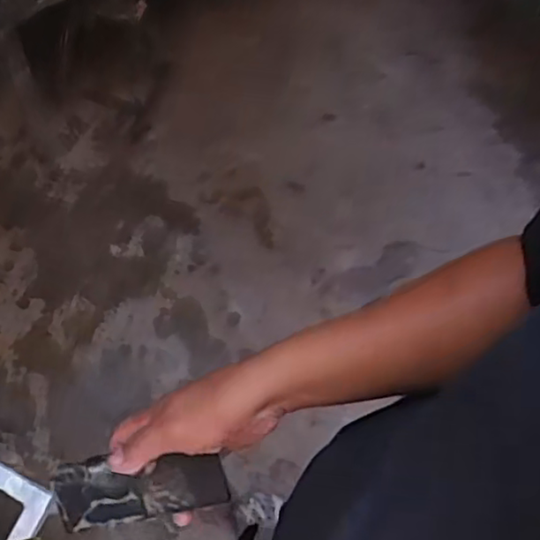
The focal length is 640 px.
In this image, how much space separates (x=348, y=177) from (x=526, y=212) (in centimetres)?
41.9

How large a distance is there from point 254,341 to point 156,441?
109.2 centimetres

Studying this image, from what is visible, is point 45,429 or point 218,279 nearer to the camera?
point 45,429

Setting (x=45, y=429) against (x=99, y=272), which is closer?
(x=45, y=429)

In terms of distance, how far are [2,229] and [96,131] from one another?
411 mm

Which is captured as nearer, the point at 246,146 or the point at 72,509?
the point at 72,509

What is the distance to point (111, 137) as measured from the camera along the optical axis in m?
1.812

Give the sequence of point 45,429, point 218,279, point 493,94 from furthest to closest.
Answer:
point 493,94 > point 218,279 > point 45,429

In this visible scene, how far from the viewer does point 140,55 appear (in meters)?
1.714

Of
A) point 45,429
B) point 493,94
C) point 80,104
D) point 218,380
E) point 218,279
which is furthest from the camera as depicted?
point 493,94

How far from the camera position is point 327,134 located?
1.743m

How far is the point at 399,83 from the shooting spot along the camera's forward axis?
1.806 m

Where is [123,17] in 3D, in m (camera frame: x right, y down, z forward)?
(-0.369, -0.628, 1.565)

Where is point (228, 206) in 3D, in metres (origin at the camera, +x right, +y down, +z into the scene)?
(-0.112, -0.162, 1.644)

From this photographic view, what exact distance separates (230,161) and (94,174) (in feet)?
1.233

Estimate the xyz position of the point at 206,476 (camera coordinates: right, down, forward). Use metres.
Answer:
(-0.053, 0.164, 0.507)

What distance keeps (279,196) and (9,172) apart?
718mm

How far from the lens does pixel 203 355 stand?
1535mm

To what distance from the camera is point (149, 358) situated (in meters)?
1.487

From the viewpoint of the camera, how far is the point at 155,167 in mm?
1735

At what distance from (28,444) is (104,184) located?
0.728 meters

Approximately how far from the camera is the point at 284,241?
65.28 inches

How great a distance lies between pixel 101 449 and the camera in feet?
4.597
